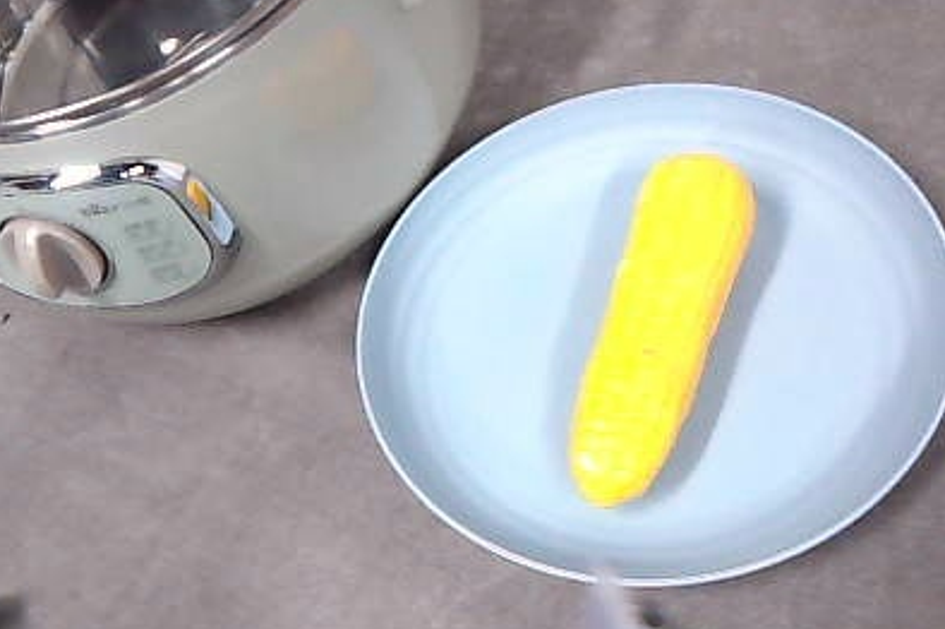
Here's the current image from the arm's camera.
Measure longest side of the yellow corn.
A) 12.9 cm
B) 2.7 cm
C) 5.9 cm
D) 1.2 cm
A)
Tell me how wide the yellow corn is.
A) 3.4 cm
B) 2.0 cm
A)
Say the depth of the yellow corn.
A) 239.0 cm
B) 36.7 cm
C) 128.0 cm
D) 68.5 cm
B)
